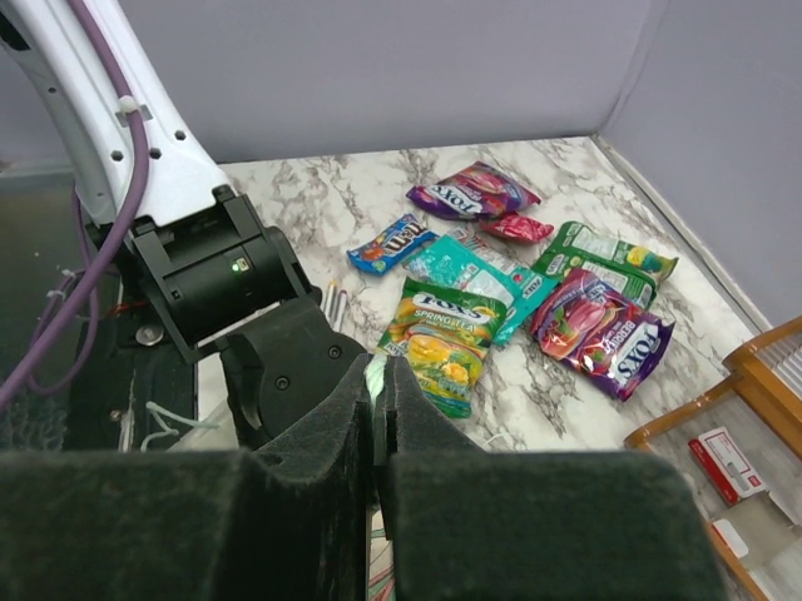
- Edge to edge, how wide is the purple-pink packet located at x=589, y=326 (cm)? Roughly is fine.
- 14 cm
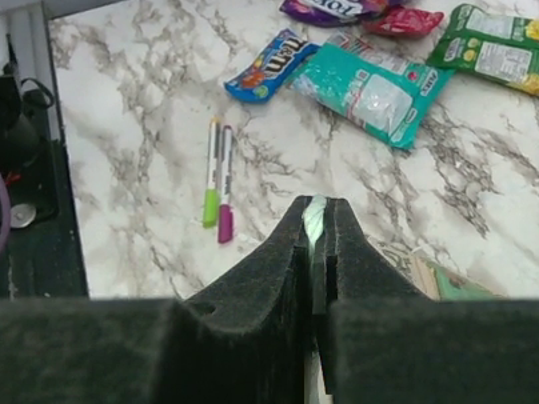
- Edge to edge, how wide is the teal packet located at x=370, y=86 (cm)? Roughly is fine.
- 14 cm
